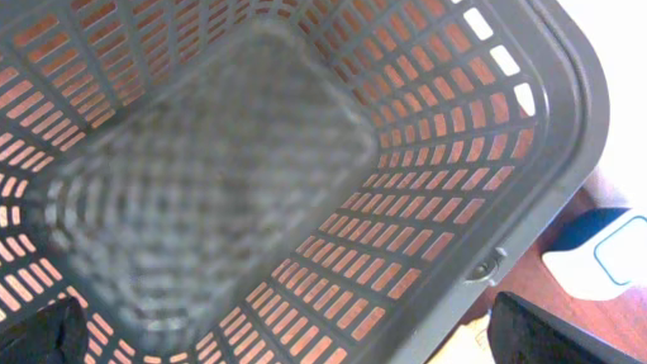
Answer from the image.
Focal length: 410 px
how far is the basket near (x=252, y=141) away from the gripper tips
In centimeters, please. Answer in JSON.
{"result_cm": 38.3}
